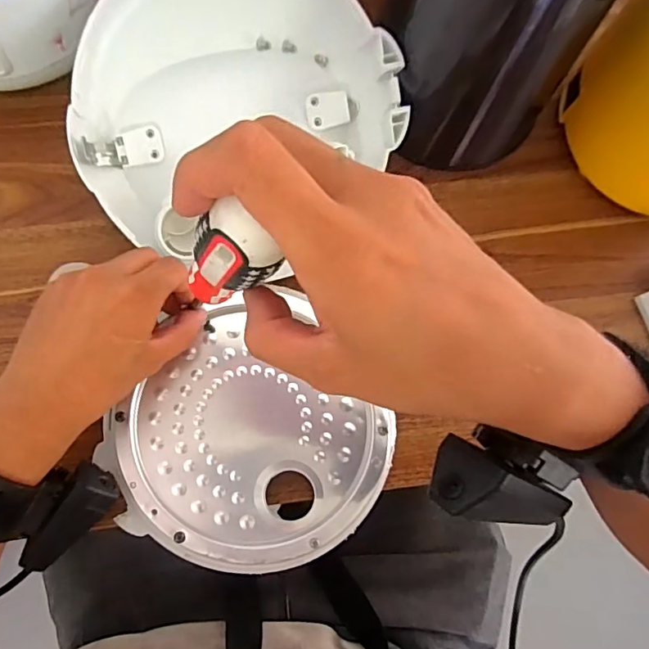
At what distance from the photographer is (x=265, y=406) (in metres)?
0.35

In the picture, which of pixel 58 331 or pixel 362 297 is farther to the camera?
pixel 58 331

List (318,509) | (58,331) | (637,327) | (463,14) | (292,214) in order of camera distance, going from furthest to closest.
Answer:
(637,327) > (463,14) > (318,509) > (58,331) > (292,214)

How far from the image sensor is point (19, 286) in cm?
36.5

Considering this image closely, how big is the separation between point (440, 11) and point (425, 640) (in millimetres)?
488

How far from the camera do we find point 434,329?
175 millimetres

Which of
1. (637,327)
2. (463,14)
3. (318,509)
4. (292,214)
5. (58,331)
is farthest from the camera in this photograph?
(637,327)

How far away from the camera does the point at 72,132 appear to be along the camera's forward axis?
34.0 cm

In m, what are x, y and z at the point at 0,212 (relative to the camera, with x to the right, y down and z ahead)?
(-0.241, -0.080, 0.372)

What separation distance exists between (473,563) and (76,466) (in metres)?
0.39

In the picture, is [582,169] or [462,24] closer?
[462,24]

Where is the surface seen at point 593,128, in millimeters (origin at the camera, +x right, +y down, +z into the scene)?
(185, -132, 436)

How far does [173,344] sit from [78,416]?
76 mm

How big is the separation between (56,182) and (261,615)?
1.279ft

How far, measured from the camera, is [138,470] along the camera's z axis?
0.32 meters

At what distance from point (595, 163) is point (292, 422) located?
0.969 feet

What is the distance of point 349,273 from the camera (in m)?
0.17

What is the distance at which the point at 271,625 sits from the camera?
417mm

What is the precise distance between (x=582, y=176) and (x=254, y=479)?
0.34m

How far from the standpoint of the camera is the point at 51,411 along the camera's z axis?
0.26m

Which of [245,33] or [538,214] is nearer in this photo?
[245,33]

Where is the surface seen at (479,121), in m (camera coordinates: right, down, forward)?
(0.110, -0.145, 0.447)

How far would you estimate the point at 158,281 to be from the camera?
29.3cm
